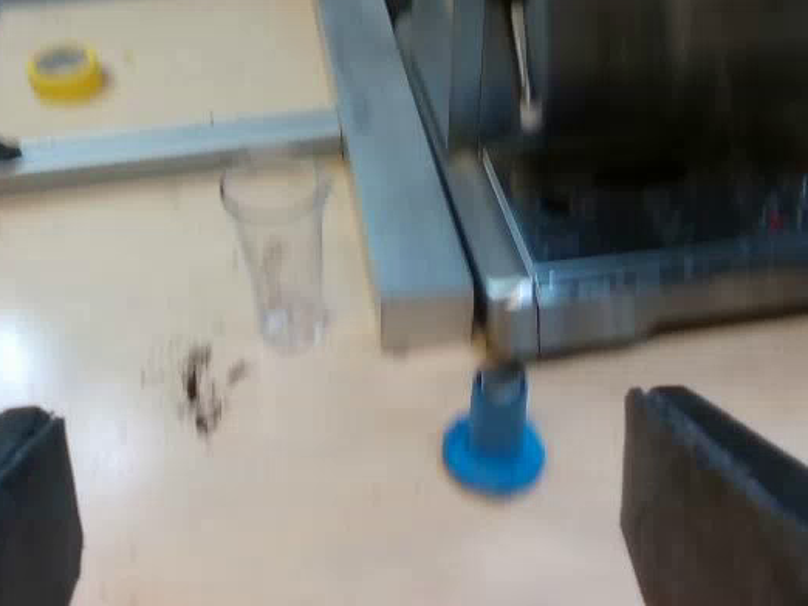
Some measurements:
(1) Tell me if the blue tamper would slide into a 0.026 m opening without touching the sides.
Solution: no
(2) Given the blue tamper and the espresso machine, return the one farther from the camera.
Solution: the espresso machine
